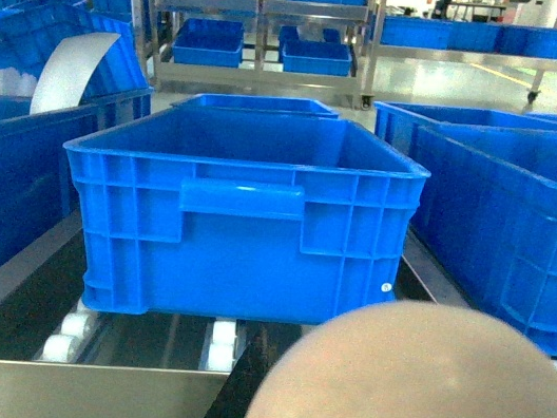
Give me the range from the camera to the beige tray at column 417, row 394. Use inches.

~2.7 inches

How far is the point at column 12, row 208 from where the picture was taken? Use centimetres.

~47.7 centimetres

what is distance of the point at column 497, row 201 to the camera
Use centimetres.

~46.4 centimetres

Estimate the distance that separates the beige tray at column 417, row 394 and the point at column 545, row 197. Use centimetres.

~38.8 centimetres

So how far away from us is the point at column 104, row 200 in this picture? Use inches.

~14.5 inches

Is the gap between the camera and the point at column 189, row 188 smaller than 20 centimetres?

no

